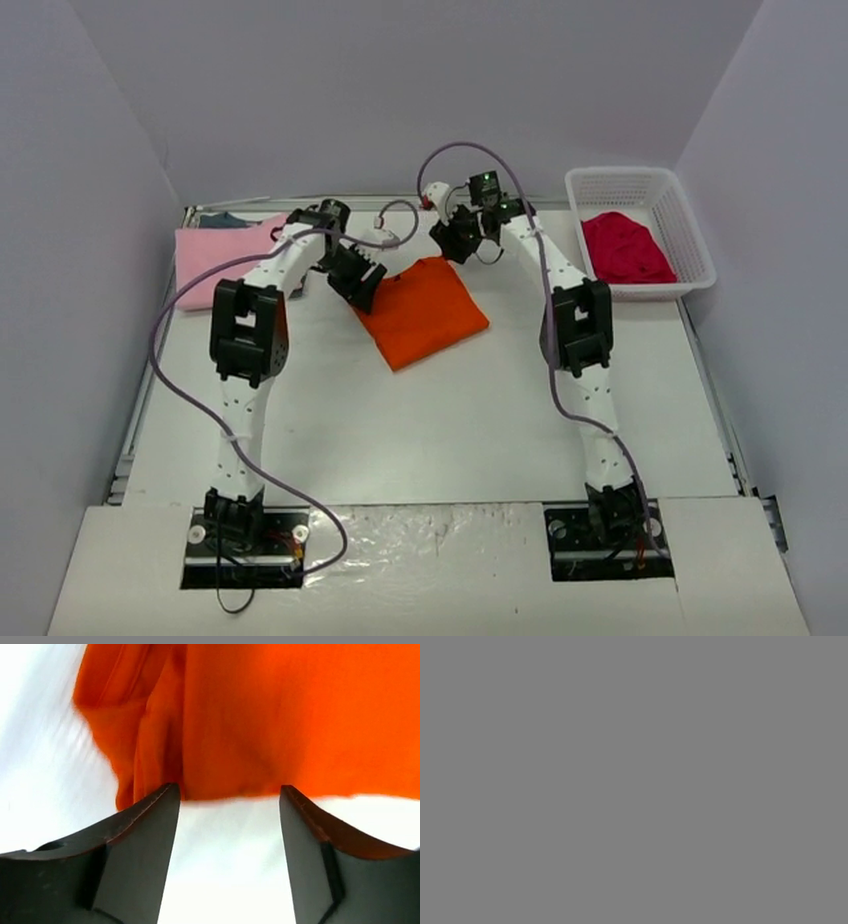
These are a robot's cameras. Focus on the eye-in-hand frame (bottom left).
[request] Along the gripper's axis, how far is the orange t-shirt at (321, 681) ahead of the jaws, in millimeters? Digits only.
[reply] 40
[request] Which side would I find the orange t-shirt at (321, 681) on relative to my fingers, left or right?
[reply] right
